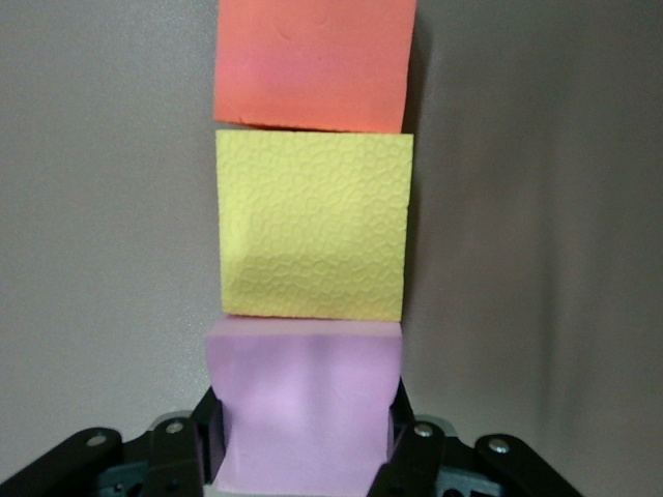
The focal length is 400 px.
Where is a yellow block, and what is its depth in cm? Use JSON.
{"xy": [316, 222], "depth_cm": 12.6}
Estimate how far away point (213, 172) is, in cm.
18.2
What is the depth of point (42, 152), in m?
0.177
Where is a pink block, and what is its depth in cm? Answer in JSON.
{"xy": [306, 400], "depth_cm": 12.7}
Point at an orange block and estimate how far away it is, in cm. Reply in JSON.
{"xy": [310, 61], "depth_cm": 11.8}
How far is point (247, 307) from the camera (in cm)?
13.4
